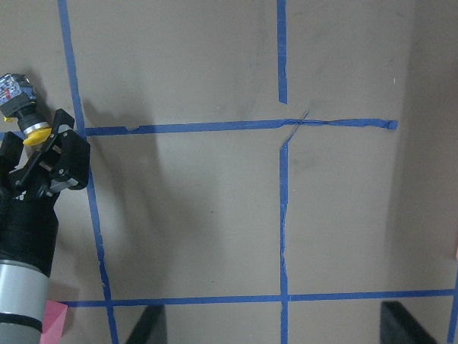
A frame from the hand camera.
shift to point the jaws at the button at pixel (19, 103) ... 26 cm to the left; 12 cm up
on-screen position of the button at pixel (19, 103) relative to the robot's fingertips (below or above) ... above
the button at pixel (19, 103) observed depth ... 38 cm
